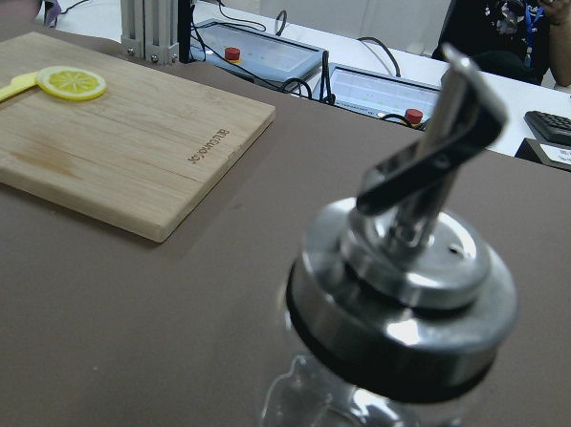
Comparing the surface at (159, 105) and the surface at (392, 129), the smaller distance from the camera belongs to the surface at (159, 105).
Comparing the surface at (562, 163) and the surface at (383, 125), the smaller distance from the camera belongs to the surface at (383, 125).
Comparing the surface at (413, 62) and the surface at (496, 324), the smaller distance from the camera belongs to the surface at (496, 324).
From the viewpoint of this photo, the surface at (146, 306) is 27.8 cm away.
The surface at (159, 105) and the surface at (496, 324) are 42.0 cm apart.
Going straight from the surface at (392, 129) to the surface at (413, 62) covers 64.3 cm.
